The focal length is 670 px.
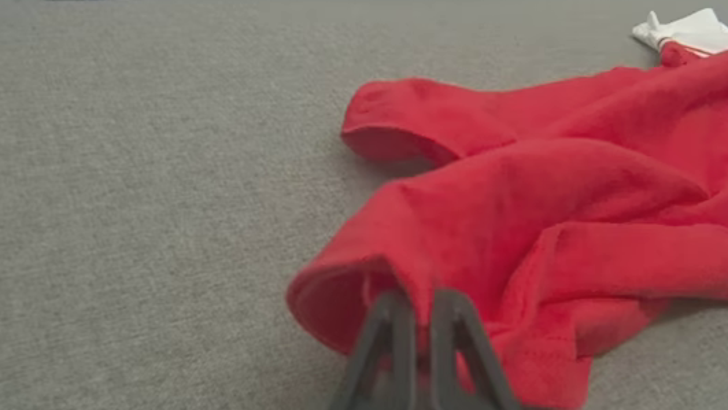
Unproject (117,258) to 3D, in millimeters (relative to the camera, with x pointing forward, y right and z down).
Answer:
(196, -69, 15)

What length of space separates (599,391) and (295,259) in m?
0.10

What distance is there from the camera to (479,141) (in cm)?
23.8

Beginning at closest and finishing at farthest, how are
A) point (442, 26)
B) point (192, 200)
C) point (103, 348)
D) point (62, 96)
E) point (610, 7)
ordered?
point (103, 348) → point (192, 200) → point (62, 96) → point (442, 26) → point (610, 7)

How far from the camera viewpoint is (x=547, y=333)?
6.91 inches

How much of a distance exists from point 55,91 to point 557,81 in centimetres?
21.1

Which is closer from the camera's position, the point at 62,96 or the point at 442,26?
the point at 62,96

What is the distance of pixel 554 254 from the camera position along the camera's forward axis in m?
0.19

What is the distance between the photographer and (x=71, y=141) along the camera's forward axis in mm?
235

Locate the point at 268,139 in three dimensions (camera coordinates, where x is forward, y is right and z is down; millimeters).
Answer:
(255, -35, -24)

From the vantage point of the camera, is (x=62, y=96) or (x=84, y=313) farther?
(x=62, y=96)

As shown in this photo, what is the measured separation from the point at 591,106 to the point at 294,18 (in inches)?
6.66

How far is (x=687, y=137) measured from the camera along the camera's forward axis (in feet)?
0.96

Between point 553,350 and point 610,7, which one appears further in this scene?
point 610,7

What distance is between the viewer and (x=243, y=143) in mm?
252

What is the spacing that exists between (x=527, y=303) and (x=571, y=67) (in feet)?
0.76

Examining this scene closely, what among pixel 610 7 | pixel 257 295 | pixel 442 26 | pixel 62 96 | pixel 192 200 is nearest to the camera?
pixel 257 295

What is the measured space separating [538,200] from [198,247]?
0.326ft

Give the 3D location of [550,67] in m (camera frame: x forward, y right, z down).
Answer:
(0.363, 0.100, -0.074)

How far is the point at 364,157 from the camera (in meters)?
0.25

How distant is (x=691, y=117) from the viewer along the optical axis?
0.996ft

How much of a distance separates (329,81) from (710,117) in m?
0.18

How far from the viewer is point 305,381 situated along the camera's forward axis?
17.3 centimetres
